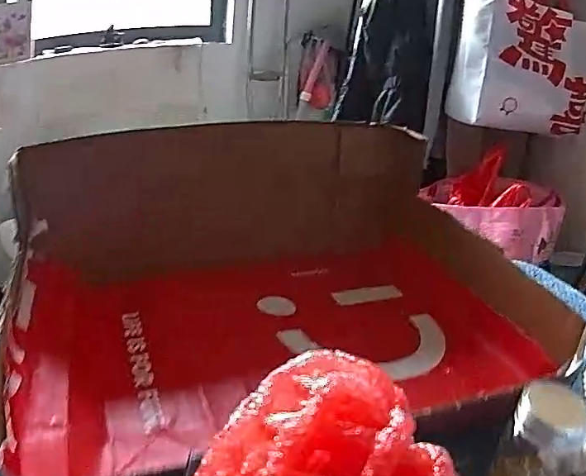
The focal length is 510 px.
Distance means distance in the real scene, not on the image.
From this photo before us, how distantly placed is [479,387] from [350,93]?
3.104ft

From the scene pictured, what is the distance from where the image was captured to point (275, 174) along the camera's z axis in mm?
415

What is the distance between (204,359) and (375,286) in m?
0.17

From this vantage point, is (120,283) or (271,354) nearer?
(271,354)

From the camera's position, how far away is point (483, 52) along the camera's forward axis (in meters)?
0.96

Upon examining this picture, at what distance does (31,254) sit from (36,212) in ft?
0.11

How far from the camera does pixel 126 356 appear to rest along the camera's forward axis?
316mm

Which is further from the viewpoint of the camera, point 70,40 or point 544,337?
point 70,40

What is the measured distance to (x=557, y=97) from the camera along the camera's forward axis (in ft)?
3.26

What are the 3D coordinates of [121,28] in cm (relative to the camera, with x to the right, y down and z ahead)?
(-60.9, -80.1, 168.4)

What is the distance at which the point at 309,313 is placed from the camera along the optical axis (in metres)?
0.38

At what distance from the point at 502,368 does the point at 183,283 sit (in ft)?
0.84

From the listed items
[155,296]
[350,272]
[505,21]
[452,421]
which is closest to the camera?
[452,421]

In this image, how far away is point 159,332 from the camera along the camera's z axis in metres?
0.34

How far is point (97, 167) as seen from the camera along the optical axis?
0.36m

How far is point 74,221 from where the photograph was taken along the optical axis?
1.202 feet

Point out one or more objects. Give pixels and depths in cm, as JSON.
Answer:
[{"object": "box", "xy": [219, 193], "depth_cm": 40.4}, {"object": "jar", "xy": [537, 451], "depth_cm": 19.9}]

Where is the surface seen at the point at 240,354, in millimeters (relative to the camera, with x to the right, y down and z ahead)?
(-34, 76, 324)
